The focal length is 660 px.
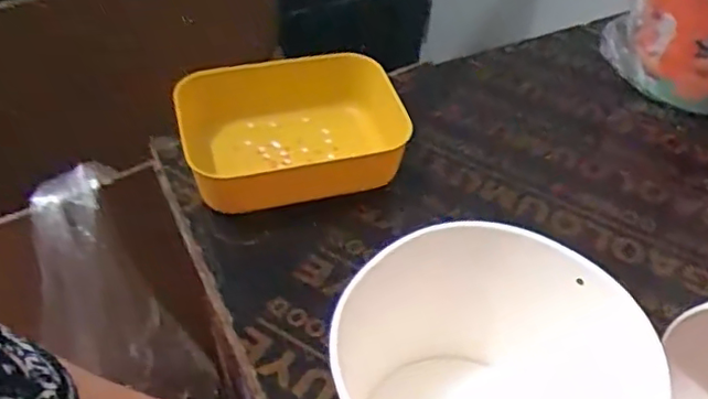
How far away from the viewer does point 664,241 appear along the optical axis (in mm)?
563

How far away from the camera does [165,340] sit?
78.9 cm

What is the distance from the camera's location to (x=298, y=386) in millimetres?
458

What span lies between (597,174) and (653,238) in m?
0.084

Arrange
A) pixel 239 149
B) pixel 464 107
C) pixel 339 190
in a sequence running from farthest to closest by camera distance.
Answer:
pixel 464 107 > pixel 239 149 > pixel 339 190

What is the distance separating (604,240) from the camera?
1.850 feet

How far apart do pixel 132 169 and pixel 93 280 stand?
135mm

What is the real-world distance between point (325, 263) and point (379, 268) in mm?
128

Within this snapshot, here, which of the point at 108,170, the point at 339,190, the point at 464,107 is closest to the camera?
the point at 339,190

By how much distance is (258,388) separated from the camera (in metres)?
0.463

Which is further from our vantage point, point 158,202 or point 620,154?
point 158,202

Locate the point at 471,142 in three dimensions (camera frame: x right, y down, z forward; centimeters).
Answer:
(11.8, -5.7, 66.4)

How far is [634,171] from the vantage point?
62.3cm

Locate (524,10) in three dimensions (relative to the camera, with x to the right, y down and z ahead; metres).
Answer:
(0.367, -0.407, 1.418)

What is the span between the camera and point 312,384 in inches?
18.02

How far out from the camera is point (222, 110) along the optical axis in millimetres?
621

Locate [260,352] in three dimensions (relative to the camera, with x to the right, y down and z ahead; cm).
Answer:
(-6.7, 11.0, 47.5)

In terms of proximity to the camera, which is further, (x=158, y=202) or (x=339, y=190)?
(x=158, y=202)

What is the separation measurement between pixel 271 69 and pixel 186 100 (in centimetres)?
8.9

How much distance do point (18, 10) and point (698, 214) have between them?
650mm

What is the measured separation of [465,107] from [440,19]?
30.70 inches

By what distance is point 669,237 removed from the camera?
56.5 centimetres
